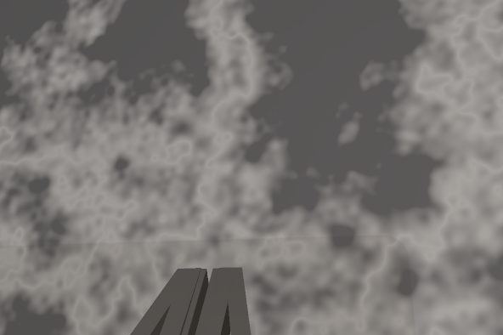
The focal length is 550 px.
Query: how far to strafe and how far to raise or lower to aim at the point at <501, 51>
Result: Correction is 5.4 cm right and 3.6 cm up.
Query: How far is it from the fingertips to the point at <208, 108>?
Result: About 3.9 cm from the point at <208, 108>.
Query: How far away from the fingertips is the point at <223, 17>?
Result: Close to 6.0 cm.
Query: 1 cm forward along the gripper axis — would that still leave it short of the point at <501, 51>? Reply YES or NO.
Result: YES.
